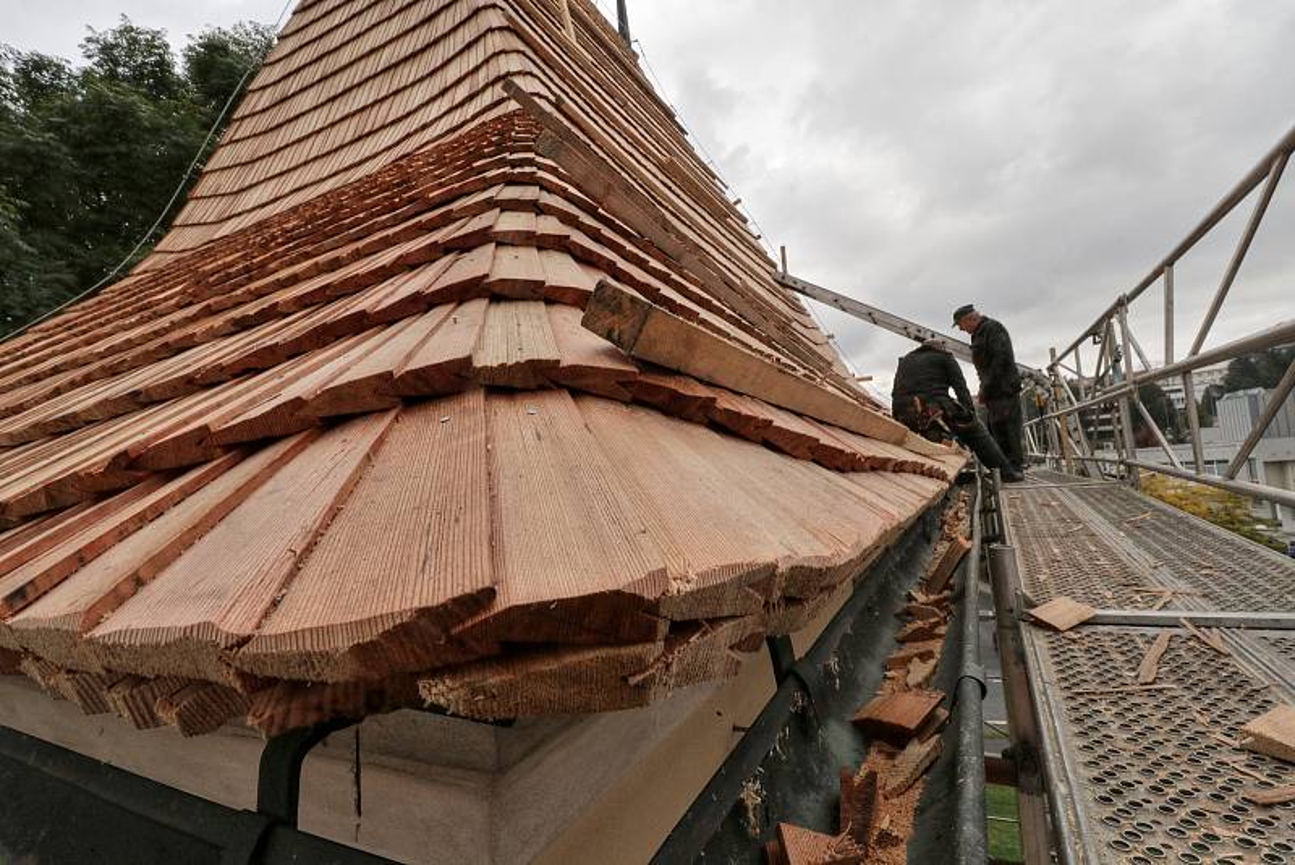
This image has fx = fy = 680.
1. Depth of the rough-cut wood plank near <722, 362> from the viewer? Use a full sentence.
Along the camera's viewing axis, the rough-cut wood plank near <722, 362> is 8.3 feet out.
